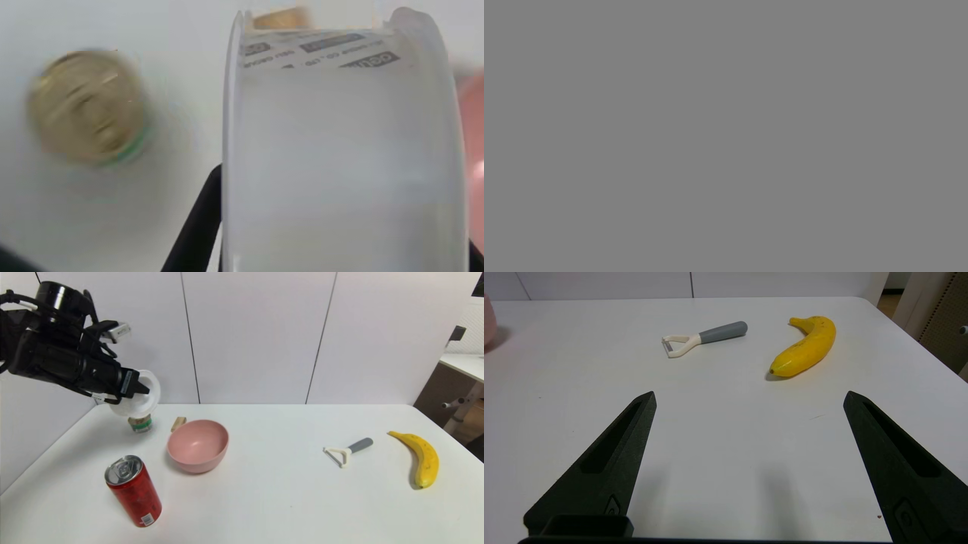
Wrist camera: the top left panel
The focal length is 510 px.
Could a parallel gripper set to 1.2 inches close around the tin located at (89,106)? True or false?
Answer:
False
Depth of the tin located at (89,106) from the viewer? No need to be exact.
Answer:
About 12 inches
